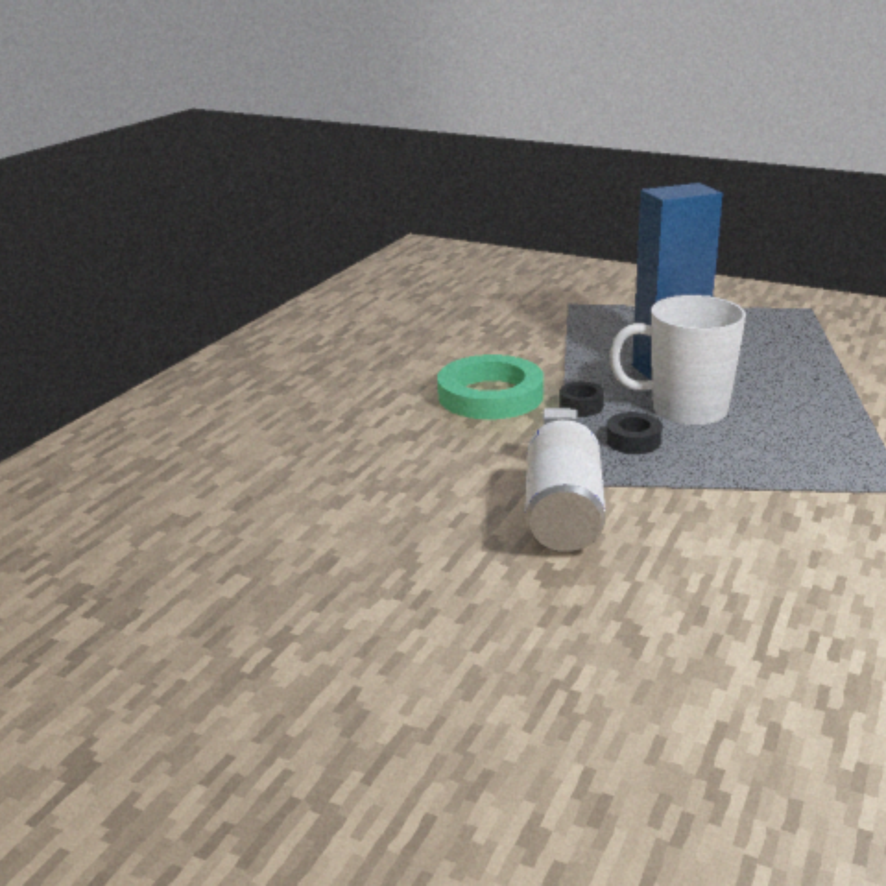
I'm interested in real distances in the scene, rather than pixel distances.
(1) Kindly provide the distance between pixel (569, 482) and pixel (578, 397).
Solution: 0.258 m
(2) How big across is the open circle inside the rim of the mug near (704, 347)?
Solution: 0.090 m
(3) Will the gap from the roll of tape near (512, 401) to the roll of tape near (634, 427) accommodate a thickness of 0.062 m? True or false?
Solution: True
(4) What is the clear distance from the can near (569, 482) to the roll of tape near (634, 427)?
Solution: 0.063 m
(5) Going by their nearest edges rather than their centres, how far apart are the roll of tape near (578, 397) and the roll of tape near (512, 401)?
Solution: 0.022 m
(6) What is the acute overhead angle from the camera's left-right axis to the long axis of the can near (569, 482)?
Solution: 85°
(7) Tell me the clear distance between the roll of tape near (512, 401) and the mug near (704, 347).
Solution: 0.078 m
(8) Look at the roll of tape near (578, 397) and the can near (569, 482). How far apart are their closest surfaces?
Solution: 0.132 m
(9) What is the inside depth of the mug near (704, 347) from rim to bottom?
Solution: 0.104 m
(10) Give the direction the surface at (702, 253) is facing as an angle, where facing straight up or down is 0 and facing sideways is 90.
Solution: 90°
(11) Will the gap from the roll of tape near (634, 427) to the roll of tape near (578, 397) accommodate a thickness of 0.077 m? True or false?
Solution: False
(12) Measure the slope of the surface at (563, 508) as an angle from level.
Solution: 90°
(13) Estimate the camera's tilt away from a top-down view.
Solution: 62°
